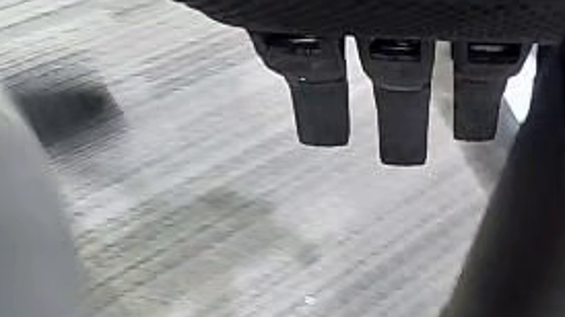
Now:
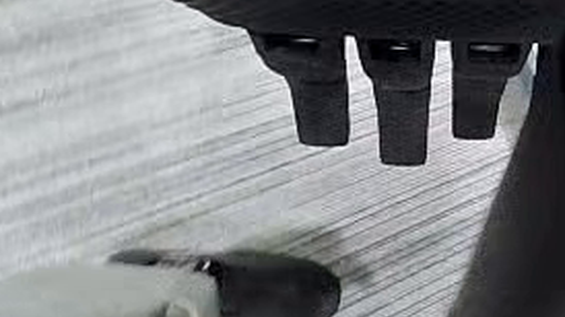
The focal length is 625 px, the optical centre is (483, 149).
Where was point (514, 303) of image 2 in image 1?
on the gripper
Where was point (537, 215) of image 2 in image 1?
on the gripper
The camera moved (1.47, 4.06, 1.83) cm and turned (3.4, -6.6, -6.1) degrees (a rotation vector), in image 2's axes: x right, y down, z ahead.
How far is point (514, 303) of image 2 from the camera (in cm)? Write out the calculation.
Match in image 1: it moves with the camera, so can't triangulate
Depth ≈ 7.1 cm
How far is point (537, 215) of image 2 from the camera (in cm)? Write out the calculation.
Match in image 1: it moves with the camera, so can't triangulate
Depth ≈ 6.8 cm
